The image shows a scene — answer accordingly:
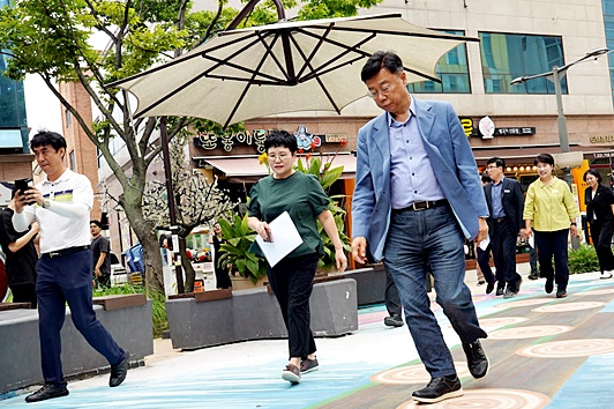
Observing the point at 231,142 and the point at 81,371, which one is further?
the point at 231,142

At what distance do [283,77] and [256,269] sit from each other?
2464mm

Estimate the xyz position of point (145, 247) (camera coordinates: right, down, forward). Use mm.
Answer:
(-2509, 680, 12046)

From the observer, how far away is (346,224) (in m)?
23.8

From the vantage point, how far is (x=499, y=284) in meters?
10.7

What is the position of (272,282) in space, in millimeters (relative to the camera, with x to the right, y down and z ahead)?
(-251, 577, 5657)

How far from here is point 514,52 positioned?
1069 inches

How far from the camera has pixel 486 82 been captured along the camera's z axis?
26.1 metres

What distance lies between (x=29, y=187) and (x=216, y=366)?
87.5 inches

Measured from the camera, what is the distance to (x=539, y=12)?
1104 inches

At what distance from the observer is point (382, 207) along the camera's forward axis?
13.5 ft

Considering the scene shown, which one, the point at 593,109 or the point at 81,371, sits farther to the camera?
the point at 593,109

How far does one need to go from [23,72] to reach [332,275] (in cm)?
673

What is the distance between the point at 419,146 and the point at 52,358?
3.15 m

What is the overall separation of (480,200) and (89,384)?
3.77 m

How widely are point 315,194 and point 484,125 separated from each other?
20.6 metres

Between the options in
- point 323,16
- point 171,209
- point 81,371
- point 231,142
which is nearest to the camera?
point 81,371

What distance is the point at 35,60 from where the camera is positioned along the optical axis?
11547mm

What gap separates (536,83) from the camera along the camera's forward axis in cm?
2703

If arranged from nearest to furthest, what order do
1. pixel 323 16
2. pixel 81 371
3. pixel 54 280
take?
1. pixel 54 280
2. pixel 81 371
3. pixel 323 16

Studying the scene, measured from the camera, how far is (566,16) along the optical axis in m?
28.6

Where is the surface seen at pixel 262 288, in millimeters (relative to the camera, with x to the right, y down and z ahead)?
(-497, 939, 8576)

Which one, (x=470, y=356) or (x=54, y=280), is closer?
(x=470, y=356)
